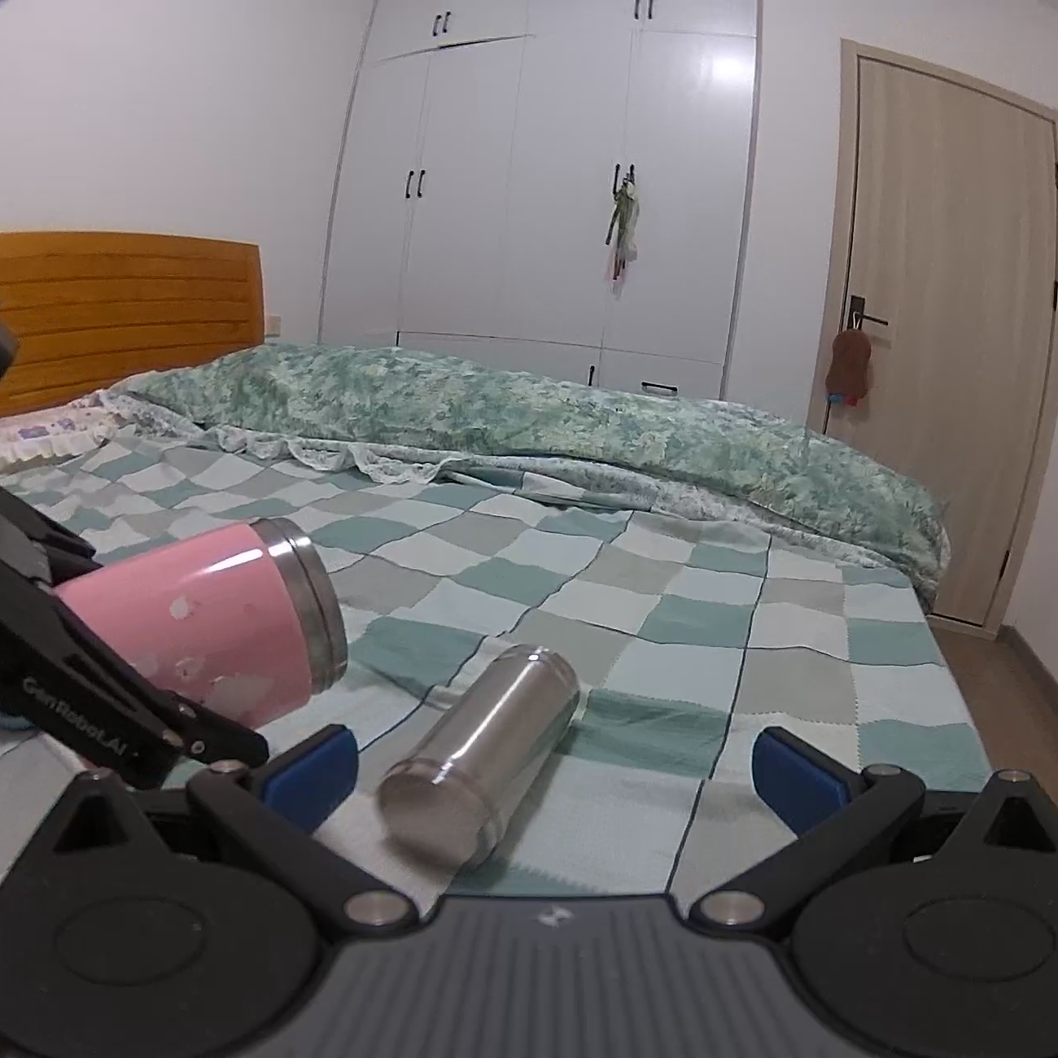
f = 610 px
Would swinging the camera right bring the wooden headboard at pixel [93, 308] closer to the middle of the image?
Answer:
No.
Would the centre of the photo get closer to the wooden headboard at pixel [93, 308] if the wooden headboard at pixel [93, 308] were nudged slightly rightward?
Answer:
Yes.
